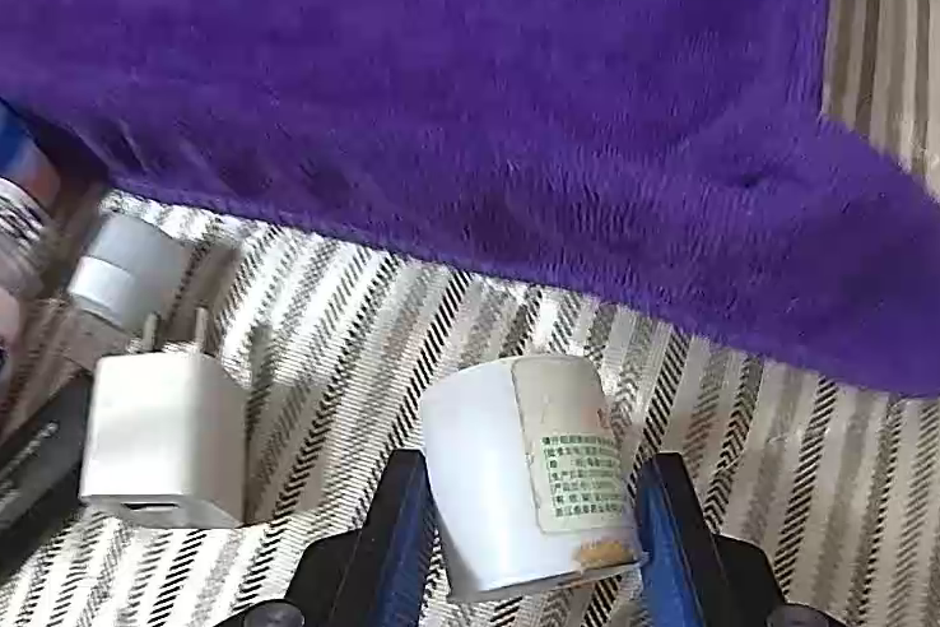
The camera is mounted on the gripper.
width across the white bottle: 2.8 cm
